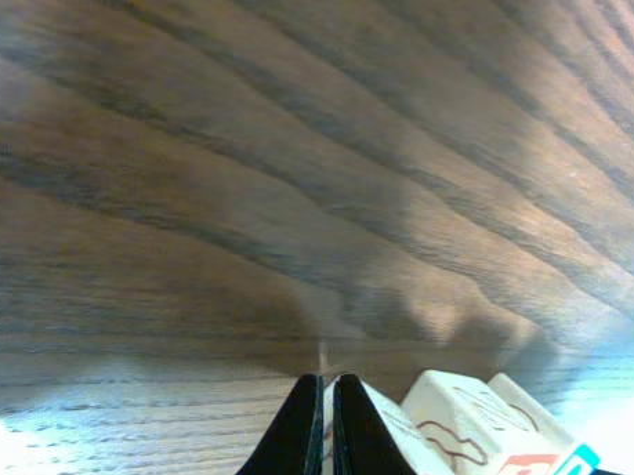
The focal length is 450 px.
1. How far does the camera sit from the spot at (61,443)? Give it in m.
0.081 m
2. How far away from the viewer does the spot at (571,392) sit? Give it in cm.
18.5 cm
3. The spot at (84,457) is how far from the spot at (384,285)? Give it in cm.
6.9 cm
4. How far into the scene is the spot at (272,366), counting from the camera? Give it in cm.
9.7 cm
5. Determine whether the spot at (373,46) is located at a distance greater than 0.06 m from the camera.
yes
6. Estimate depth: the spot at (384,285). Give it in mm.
102 mm
